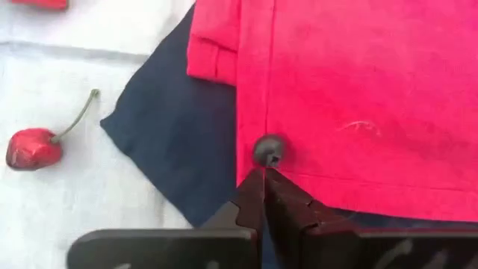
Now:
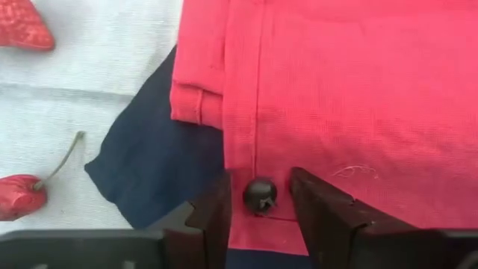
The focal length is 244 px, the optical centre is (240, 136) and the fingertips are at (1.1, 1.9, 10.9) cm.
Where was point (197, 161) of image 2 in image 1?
[210, 115]
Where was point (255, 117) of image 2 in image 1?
[267, 75]
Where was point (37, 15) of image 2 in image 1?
out of view
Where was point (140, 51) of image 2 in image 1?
[155, 13]
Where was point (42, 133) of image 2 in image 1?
[56, 90]
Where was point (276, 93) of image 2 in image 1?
[288, 51]
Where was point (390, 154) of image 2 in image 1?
[392, 112]
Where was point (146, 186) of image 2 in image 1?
[160, 140]
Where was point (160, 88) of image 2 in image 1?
[176, 47]
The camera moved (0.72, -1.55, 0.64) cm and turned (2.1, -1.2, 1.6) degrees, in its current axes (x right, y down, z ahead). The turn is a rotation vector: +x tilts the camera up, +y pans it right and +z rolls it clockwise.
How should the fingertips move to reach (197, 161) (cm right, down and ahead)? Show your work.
In image 1: (210, 115)
Lens distortion: small
Corrected for the turn = (210, 115) rotated by (-2.1, 1.2, -1.6) degrees = (215, 125)
Disparity in y = 125 − 161 = -36 px
Pixels from centre = 125 − 136 = -11 px
Depth = (focal length × move down − pixels from centre × move ahead) / disparity = (244 × (-1.55) − (-11) × 0.64) / (-36) = (-378.2 − (-7.04)) / (-36) = -371.16 / (-36) = 10.3 cm
Right of the camera = (x − centre x) × depth / focal length = (197 − 240) × 10.3 / 244 = -1.8 cm
Down from the camera = (y − centre y) × depth / focal length = (161 − 136) × 10.3 / 244 = 1.1 cm
From the fingertips = (right, down, depth) − fingertips = (-1.8, 1.1, 10.3) − (1.1, 1.9, 10.9) = (-2.9, -0.8, -0.6) cm
Between the fingers? maybe
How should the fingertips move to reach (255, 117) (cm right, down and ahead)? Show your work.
In image 1: (267, 75)
Lens distortion: small
Corrected for the turn = (267, 75) rotated by (-2.1, 1.2, -1.6) degrees = (270, 83)
Disparity in y = 83 − 117 = -34 px
Pixels from centre = 83 − 136 = -53 px
Depth = (focal length × move down − pixels from centre × move ahead) / disparity = (244 × (-1.55) − (-53) × 0.64) / (-34) = (-378.2 − (-33.92)) / (-34) = -344.28 / (-34) = 10.1 cm
Right of the camera = (x − centre x) × depth / focal length = (255 − 240) × 10.1 / 244 = 0.6 cm
Down from the camera = (y − centre y) × depth / focal length = (117 − 136) × 10.1 / 244 = -0.8 cm
From the fingertips = (right, down, depth) − fingertips = (0.6, -0.8, 10.1) − (1.1, 1.9, 10.9) = (-0.5, -2.7, -0.8) cm
Between the fingers? no
